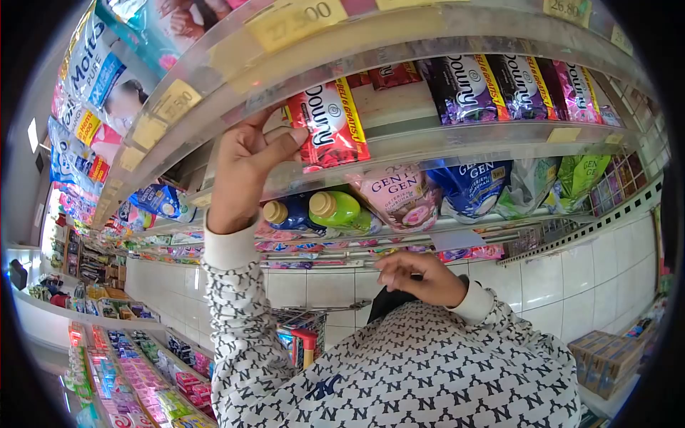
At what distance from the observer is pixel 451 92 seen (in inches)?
6.78

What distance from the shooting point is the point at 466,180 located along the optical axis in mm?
307

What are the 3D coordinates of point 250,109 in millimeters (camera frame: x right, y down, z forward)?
(-74, -86, 149)

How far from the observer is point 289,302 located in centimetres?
148.7

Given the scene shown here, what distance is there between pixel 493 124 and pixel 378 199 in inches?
8.59

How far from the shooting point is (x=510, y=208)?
0.350 metres

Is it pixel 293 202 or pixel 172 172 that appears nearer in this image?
pixel 293 202

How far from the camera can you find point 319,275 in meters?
1.540

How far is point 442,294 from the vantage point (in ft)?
0.883

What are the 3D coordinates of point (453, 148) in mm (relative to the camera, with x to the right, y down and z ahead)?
(123, -76, 213)

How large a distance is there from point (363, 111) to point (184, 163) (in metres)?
0.677

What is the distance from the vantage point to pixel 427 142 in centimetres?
21.3

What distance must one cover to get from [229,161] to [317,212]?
0.617ft

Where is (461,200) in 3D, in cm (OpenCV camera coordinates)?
(20.5, -2.9, 33.6)

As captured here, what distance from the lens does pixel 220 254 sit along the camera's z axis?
215mm

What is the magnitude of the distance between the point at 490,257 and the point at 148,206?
1430mm

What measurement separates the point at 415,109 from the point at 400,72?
0.236 feet

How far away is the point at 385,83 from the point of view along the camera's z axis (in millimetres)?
266

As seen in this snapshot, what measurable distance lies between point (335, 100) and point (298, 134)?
1.94 inches
